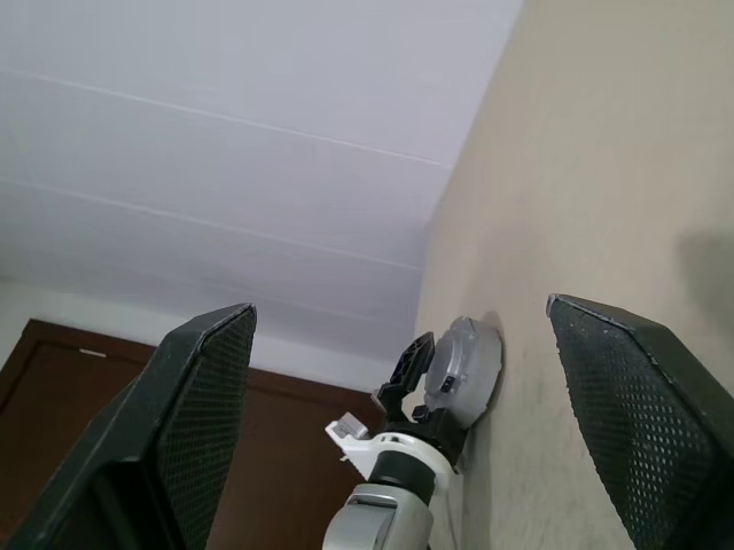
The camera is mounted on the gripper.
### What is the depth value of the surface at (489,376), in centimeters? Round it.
33 centimeters

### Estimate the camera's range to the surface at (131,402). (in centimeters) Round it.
6 centimeters

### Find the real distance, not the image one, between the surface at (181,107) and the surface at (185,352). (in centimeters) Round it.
86 centimeters

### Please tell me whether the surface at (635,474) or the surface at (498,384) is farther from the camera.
the surface at (498,384)

